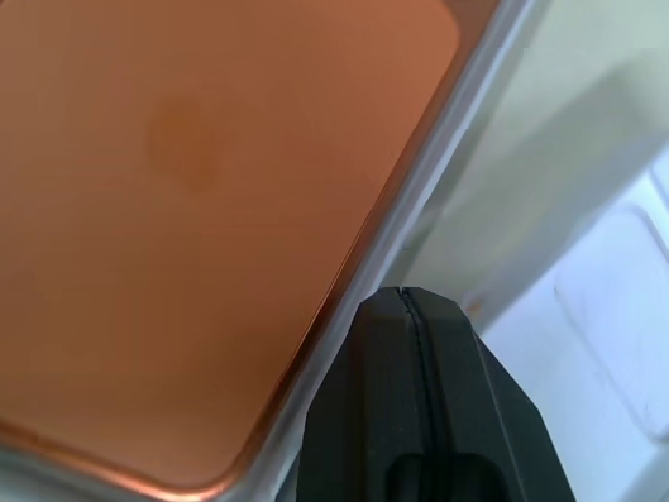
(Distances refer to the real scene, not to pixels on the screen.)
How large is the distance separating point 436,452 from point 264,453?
0.146 ft

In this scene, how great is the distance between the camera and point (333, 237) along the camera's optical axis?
104 mm

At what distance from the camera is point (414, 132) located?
0.114 metres

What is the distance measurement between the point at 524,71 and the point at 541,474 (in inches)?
4.99

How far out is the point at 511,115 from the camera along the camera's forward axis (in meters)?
0.145

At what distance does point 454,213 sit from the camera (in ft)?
0.442

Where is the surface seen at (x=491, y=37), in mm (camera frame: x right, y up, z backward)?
(39, 54, -125)

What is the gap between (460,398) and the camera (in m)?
0.061

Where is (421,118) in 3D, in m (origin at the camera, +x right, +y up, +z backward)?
(0.020, 0.031, -0.115)

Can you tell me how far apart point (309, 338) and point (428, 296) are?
27 mm

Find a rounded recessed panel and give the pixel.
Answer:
[640,321]

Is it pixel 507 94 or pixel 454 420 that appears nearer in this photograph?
pixel 454 420

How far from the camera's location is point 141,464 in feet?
0.283

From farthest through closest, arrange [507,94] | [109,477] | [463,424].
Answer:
[507,94] → [109,477] → [463,424]

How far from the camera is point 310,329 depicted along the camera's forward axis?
0.322 feet

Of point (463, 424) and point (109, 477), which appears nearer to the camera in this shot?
point (463, 424)

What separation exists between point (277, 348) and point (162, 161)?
42 millimetres

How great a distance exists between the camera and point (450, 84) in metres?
0.119
